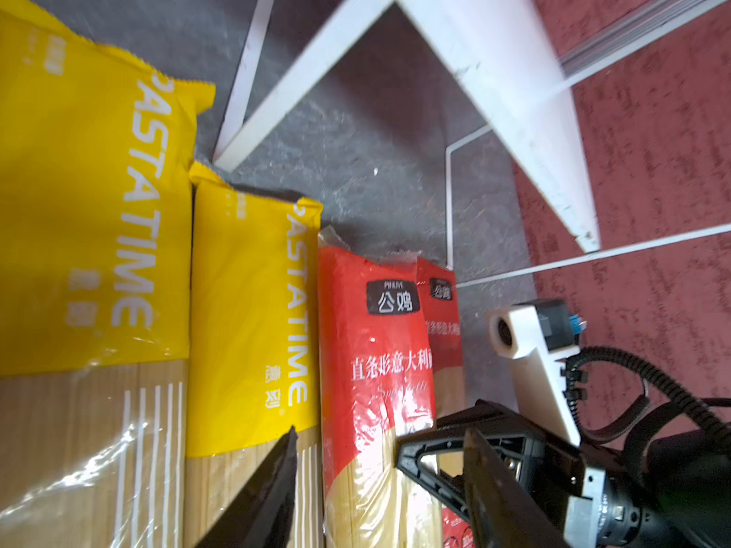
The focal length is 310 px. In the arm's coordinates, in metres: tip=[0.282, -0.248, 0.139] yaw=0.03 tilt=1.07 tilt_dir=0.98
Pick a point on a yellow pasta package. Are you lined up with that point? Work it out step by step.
Yellow pasta package: at (68, 225)
Going straight down, the gripper lands at: (238, 420)
Gap right in the image ≈ -0.084 m
Gap up in the image ≈ 0.076 m
Image right, in the arm's axes = (cos(yaw), sin(yaw)) = (cos(0.03), sin(0.03)) = (1.000, 0.030)
Image up, in the arm's axes = (-sin(yaw), cos(yaw)) = (-0.030, 1.000)
Move = gap right × image right + gap up × image up = -0.084 × (1.000, 0.030) + 0.076 × (-0.030, 1.000) = (-0.086, 0.073) m
New position = tip + move = (0.282, -0.248) + (-0.086, 0.073) = (0.196, -0.175) m
Distance to move = √((-0.086)² + 0.073²) = 0.113 m
Lined up (within 0.02 m)? 0.113 ≥ 0.02, so no
